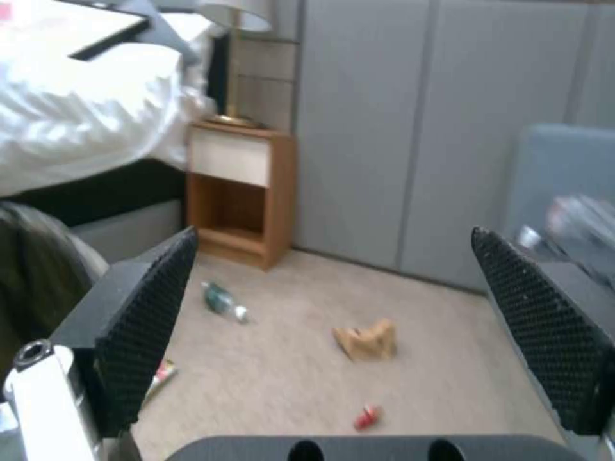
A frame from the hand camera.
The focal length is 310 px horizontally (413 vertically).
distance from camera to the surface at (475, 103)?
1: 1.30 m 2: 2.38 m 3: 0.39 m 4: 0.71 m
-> 1: 1.30 m
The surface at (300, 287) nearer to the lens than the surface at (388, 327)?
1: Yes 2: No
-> 2: No
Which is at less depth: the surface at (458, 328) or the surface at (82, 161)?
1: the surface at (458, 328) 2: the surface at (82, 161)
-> 2: the surface at (82, 161)
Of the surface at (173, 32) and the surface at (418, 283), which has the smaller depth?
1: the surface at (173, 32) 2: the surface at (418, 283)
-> 1: the surface at (173, 32)
